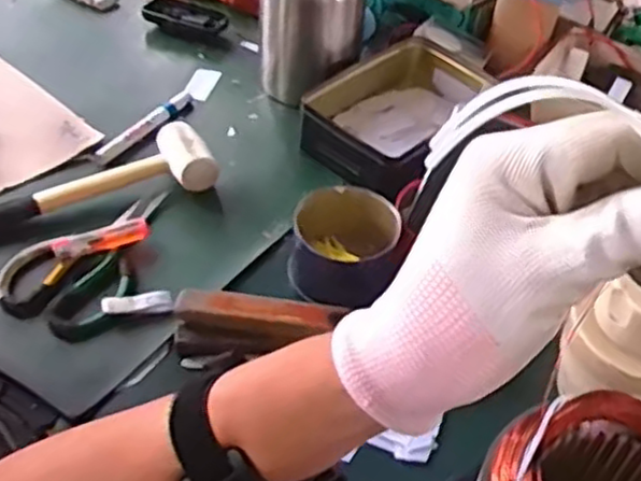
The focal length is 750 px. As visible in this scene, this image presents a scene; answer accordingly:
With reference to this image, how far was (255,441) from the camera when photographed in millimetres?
304

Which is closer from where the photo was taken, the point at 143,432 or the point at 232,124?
the point at 143,432

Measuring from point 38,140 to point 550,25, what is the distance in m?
0.642

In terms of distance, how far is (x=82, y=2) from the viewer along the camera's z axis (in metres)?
1.070

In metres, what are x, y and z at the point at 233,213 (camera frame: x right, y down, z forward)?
(-0.089, -0.029, 0.808)

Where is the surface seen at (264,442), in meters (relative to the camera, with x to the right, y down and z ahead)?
(-0.022, 0.079, 0.303)

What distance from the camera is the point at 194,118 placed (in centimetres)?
90.1

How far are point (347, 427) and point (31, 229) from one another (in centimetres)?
56.2

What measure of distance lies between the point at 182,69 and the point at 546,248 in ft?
2.673

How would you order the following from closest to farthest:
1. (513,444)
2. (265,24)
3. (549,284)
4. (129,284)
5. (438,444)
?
(549,284), (513,444), (438,444), (129,284), (265,24)

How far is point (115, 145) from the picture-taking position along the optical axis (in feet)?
2.786

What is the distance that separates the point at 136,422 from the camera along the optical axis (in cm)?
34.6

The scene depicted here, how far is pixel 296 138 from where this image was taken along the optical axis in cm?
89.9

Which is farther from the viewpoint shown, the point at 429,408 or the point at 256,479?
the point at 256,479

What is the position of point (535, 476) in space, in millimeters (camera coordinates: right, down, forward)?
(121, 133, 415)

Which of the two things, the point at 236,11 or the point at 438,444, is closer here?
the point at 438,444

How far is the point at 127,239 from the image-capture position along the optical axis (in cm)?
74.7

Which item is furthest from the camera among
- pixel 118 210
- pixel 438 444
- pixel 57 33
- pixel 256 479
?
pixel 57 33

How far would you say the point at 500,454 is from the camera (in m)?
0.438

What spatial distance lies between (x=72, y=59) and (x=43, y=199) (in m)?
0.322

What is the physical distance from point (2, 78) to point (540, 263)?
0.925 m

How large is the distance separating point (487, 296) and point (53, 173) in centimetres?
67.1

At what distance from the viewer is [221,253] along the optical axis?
757 millimetres
